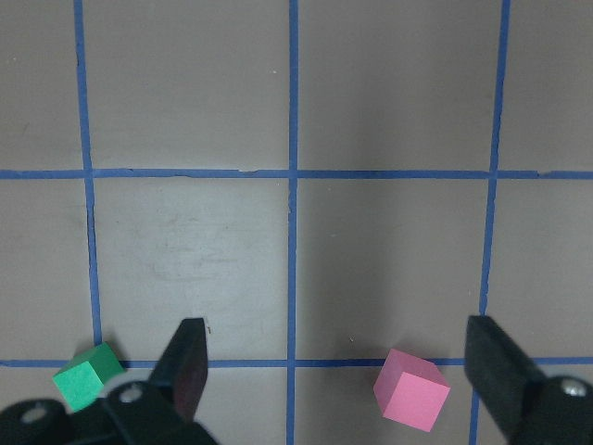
How far from the tips of my gripper is the green cube seen at x=88, y=375? Measure in cm.
Around 43.7 centimetres to the green cube seen at x=88, y=375.

Estimate how much forward motion is left before the fingertips draw level with the pink cube seen at x=411, y=388. Measure in cm.
That'd be 29.2 centimetres.

For alignment with the pink cube seen at x=411, y=388, how much vertical motion in the tool frame does the gripper need? Measure in cm.
Shift 21.4 centimetres down to line up.

Must the jaws be moved left so they line up with the pink cube seen at x=411, y=388?
No

